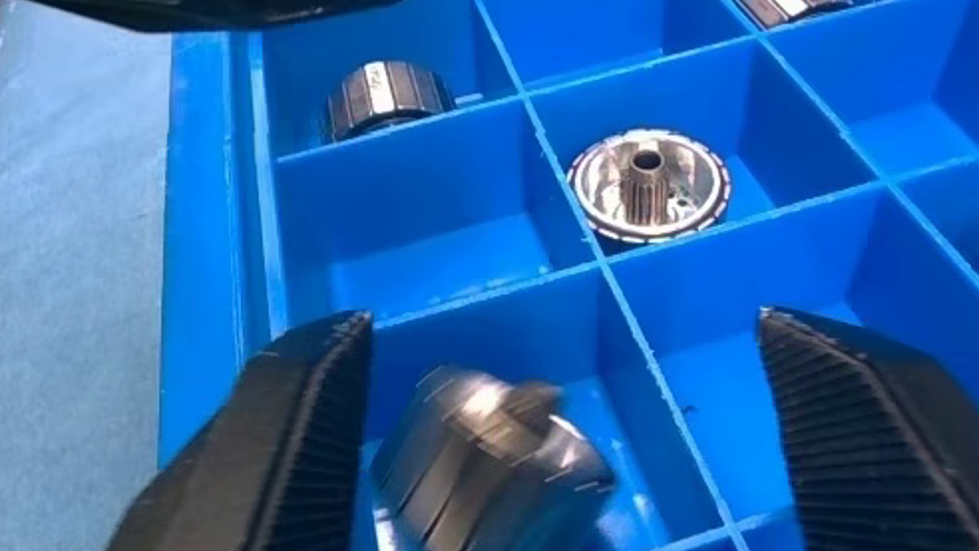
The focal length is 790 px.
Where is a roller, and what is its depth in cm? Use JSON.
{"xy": [490, 456], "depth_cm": 12.4}
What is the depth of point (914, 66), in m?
0.196
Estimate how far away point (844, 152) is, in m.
0.161
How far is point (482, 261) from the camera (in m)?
0.190
